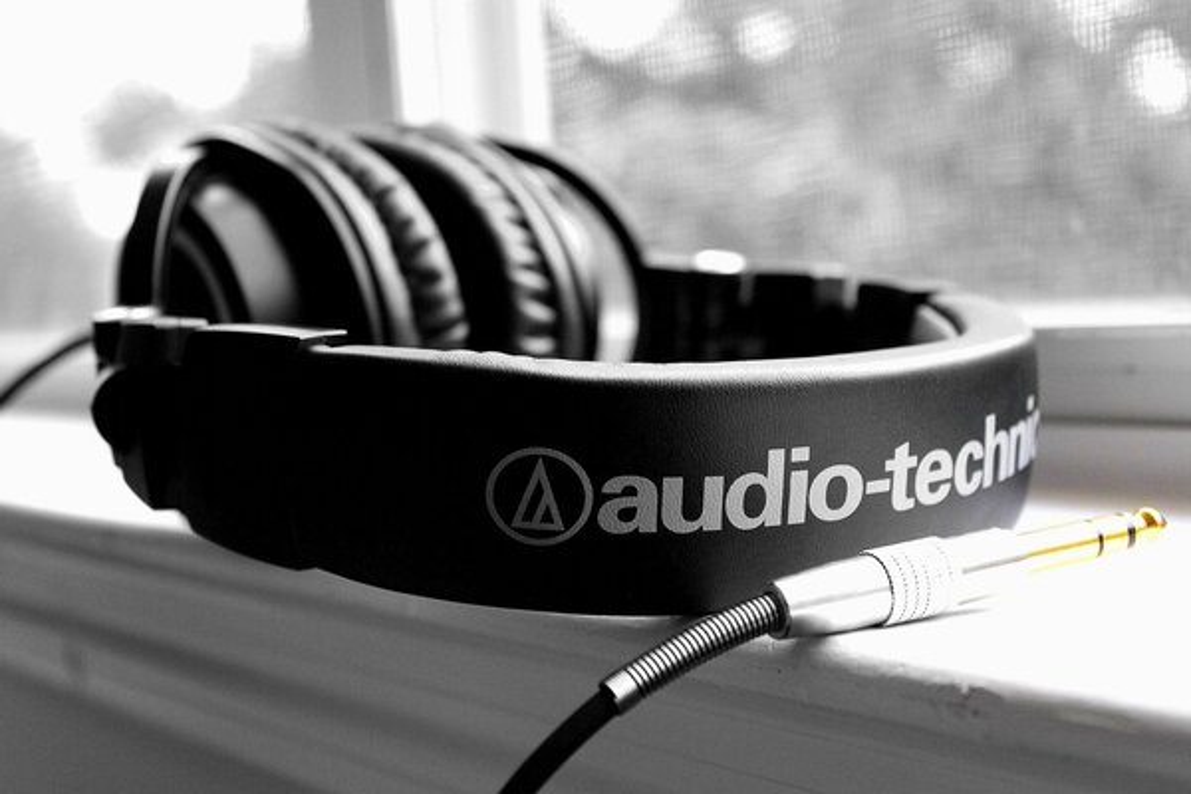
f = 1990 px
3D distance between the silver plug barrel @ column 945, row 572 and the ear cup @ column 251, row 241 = 154 mm.
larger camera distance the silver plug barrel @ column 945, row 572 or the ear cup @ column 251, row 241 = The ear cup.
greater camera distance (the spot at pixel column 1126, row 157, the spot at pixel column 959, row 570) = The spot at pixel column 1126, row 157.
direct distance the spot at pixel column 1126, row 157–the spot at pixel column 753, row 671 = 184 mm.
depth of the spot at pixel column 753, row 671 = 295 mm.
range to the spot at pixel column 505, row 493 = 299 mm.
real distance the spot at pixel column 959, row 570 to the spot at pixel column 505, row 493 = 69 mm.
